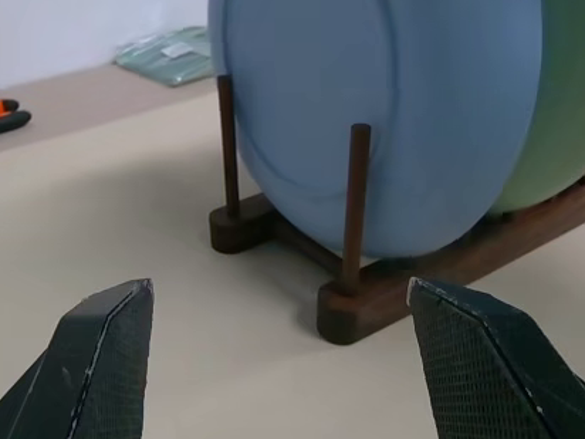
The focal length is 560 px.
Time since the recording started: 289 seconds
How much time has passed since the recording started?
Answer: 289 seconds have passed since the recording started.
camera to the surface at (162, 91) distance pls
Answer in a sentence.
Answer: The surface at (162, 91) is at a depth of 58.1 cm.
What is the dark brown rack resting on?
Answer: A pale tabletop.
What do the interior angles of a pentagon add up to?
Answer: The interior angles of a pentagon add up to 540 degrees.
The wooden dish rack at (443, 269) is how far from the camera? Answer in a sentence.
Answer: Along the camera's viewing axis, the wooden dish rack at (443, 269) is 26.5 cm out.
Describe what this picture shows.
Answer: Two dark gripper fingers point toward a brown wooden rack holding blue and green dishes on a pale table, with a plastic packet and part of an orange and black object in the background.
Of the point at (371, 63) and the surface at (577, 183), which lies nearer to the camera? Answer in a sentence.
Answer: The nearer to the camera, of the point at (371, 63) and the surface at (577, 183), is the point at (371, 63).
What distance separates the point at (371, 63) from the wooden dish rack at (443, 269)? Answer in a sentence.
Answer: The distance from the point at (371, 63) to the wooden dish rack at (443, 269) is 10.5 cm.
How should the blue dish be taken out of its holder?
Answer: Grip its rim and lift upward.
